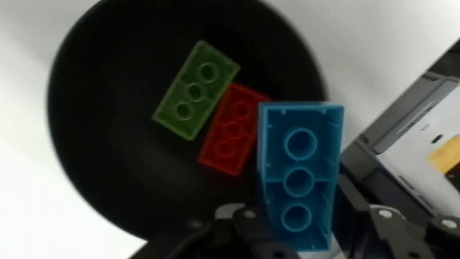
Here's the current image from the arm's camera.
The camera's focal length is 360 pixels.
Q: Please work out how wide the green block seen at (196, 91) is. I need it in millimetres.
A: 34 millimetres
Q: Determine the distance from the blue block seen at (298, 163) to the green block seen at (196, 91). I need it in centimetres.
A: 12.6 centimetres
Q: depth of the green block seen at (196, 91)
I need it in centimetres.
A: 25.6 centimetres
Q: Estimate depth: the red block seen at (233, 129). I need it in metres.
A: 0.254 metres
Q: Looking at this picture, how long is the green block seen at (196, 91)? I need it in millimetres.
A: 65 millimetres
